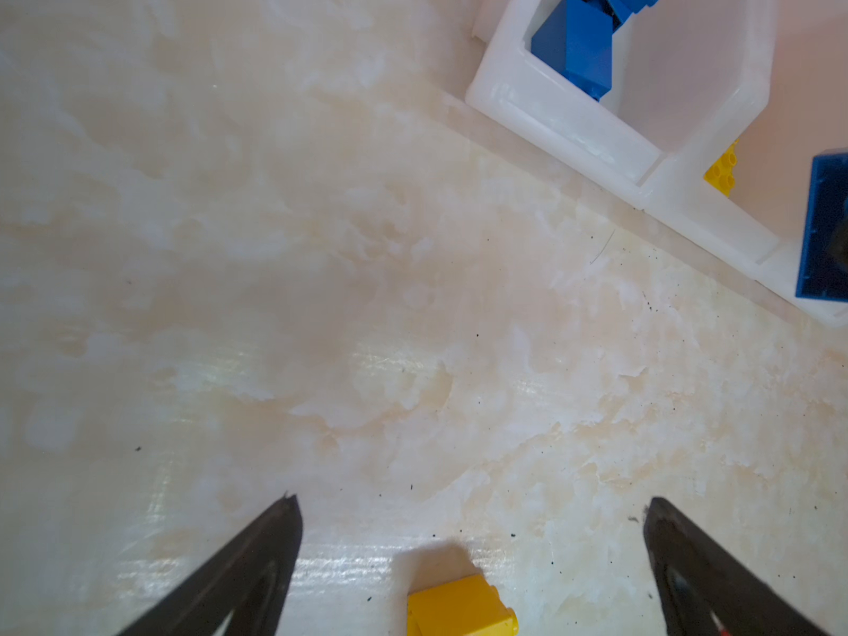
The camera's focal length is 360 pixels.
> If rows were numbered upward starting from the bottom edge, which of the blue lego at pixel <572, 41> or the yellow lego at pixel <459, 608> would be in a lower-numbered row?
the yellow lego
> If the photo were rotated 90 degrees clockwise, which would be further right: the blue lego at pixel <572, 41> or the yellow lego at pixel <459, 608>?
the blue lego
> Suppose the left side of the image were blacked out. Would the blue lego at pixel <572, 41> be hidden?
no
